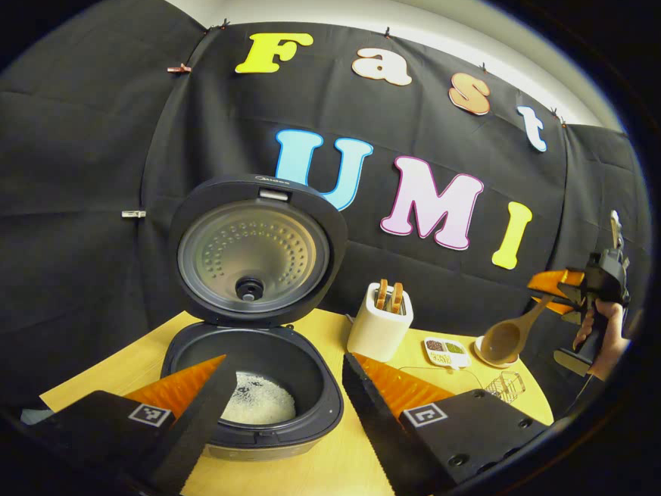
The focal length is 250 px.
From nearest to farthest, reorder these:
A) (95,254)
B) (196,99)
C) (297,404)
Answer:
(297,404) < (95,254) < (196,99)

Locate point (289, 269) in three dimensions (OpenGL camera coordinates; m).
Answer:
(-0.058, -0.035, -0.342)

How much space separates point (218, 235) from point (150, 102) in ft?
2.765

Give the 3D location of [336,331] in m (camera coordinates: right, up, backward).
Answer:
(0.025, -0.282, -0.687)

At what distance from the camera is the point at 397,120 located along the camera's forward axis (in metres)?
0.737

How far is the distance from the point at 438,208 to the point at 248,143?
722mm

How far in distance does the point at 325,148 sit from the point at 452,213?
0.519 metres

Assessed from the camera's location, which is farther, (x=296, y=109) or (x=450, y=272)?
(x=450, y=272)

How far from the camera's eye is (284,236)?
0.304 m

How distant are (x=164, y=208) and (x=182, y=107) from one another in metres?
0.493

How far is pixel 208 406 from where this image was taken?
7.8 centimetres

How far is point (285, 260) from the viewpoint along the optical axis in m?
0.331

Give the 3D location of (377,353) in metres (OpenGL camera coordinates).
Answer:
(0.128, -0.298, -0.552)

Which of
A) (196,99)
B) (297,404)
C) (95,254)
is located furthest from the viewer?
(196,99)

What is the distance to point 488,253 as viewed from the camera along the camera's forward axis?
0.814 metres

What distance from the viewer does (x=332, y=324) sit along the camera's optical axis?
2.372 feet

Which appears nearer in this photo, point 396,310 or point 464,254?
point 396,310

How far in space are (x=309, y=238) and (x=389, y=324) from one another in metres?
0.350

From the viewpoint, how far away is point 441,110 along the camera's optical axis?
708 millimetres

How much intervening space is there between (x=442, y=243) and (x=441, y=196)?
0.188 meters

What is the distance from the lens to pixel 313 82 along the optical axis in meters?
0.711

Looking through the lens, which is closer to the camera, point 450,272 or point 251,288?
point 251,288

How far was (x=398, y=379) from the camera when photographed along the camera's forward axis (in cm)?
10.6
